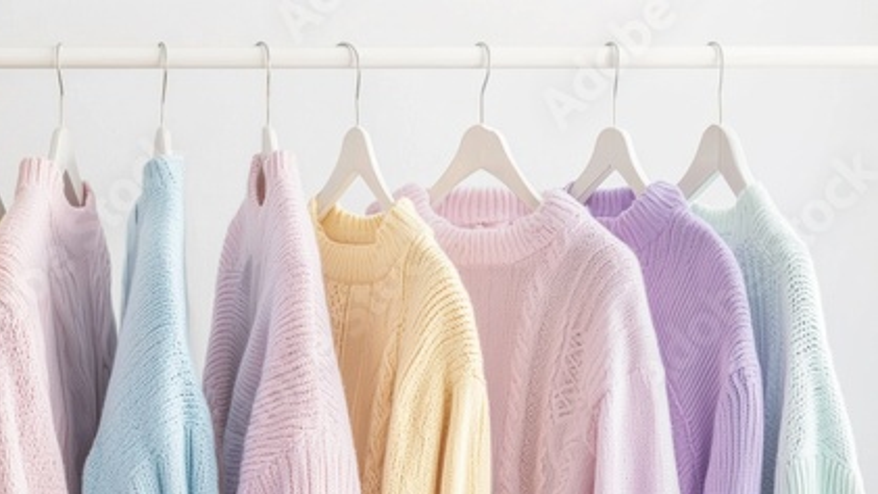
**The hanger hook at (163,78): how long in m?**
~0.10 meters

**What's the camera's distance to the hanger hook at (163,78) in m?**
~2.70 meters

